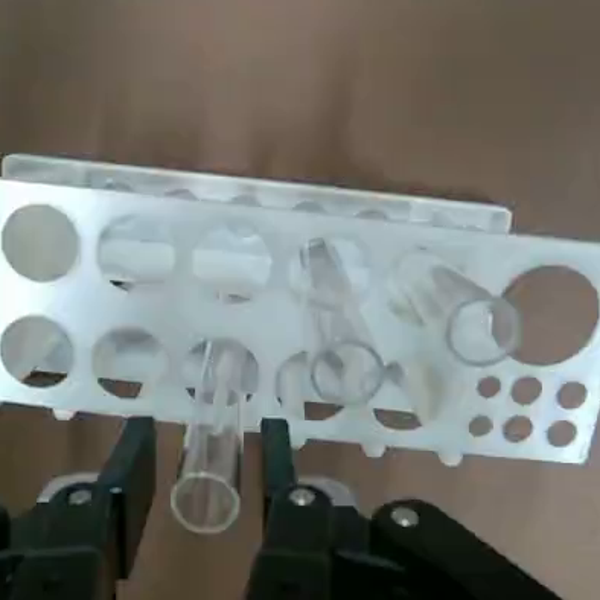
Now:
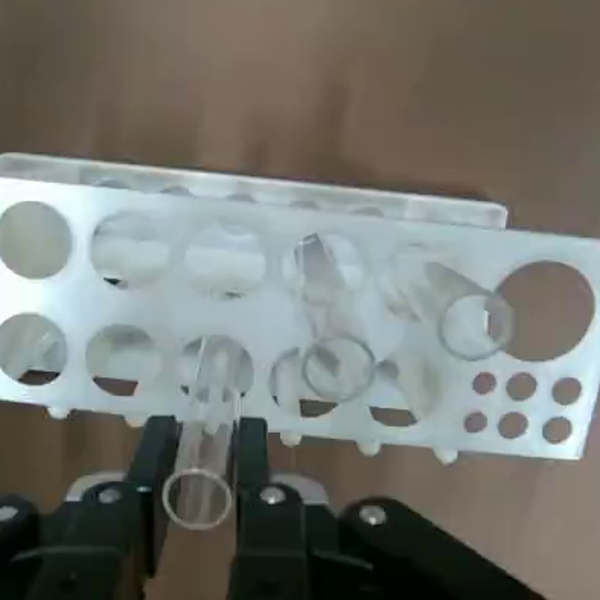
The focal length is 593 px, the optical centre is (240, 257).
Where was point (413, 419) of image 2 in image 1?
[417, 422]
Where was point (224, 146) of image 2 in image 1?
[229, 149]
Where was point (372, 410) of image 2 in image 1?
[376, 413]
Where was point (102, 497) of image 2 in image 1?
on the gripper
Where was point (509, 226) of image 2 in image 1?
[513, 229]
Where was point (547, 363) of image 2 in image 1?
[552, 367]
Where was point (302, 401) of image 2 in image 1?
[306, 403]
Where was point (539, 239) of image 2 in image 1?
[545, 243]
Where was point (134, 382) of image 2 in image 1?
[139, 385]
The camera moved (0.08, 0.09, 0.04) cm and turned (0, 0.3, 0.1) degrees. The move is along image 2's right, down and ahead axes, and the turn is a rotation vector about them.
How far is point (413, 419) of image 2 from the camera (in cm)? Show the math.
In image 1: (417, 422)
Lens distortion: small
Corrected for the turn = (417, 422) rotated by (0, -0.3, -0.1) degrees = (414, 421)
Parallax in y = 421 - 419 = 2 px, too small to triangulate
Estimated depth ≈ 18.2 cm
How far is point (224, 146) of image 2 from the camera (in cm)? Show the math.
In image 1: (229, 149)
Lens distortion: small
Corrected for the turn = (229, 149) rotated by (0, -0.3, -0.1) degrees = (226, 149)
Parallax in y = 149 - 146 = 3 px, too small to triangulate
Estimated depth ≈ 25.6 cm
